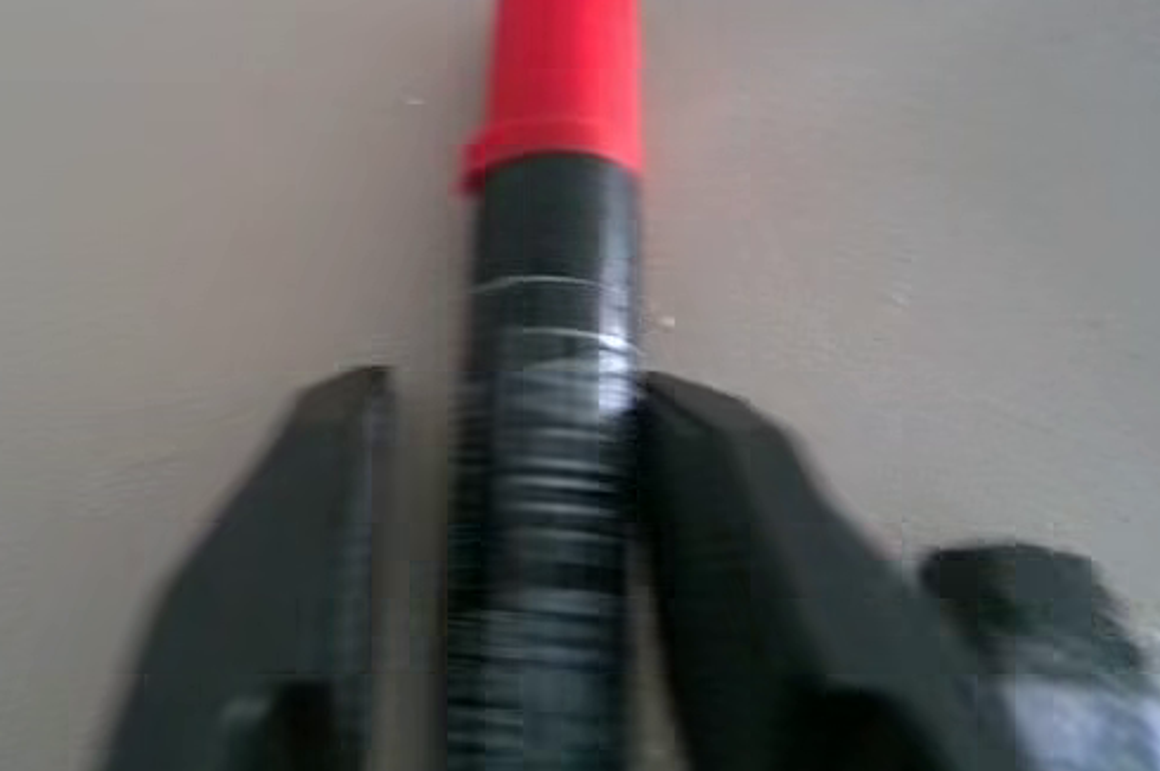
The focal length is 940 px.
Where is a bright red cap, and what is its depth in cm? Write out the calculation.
Position in the image: (566, 86)
Endpoints: (495, 59), (638, 59)
Size in the image = 638 - 495 = 143 px
Physical size ≈ 1.5 cm
Depth = focal length × physical size / size in the image = 940 × 1.5 / 143 = 9.9 cm
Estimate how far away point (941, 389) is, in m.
0.098
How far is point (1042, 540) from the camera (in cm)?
9.2
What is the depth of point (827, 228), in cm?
10.5
